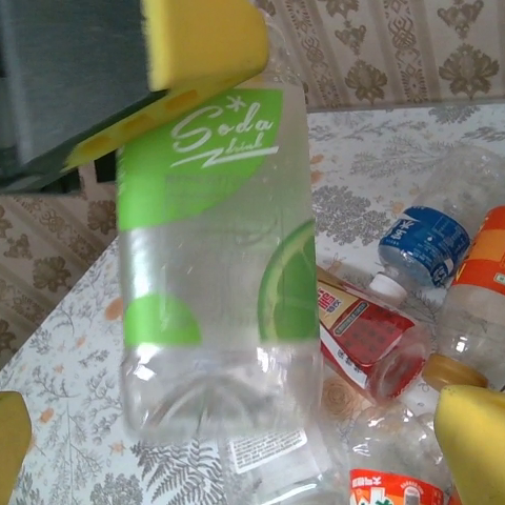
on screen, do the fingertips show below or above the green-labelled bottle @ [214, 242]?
below

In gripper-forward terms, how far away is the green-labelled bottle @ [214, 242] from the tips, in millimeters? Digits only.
32

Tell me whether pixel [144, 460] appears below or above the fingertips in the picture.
below

